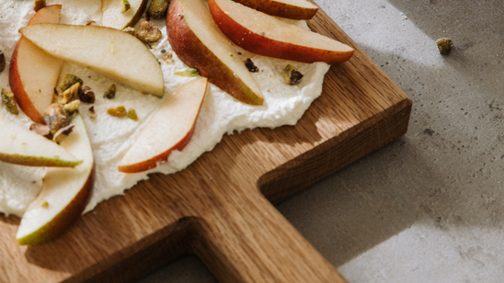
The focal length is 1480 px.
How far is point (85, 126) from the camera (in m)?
0.767
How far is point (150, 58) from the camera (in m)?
0.783
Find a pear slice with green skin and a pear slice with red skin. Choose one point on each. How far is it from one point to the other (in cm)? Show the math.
Pear slice with green skin: at (100, 52), depth ≈ 78.5 cm
Pear slice with red skin: at (275, 34), depth ≈ 79.6 cm
Gap in the image plane ≈ 9.4 cm
Depth gap = 79.6 − 78.5 = 1.1 cm
Total distance = √(gap in the image plane² + depth gap²) = √(9.4² + 1.1²) = 9.5 cm
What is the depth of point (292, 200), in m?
0.789
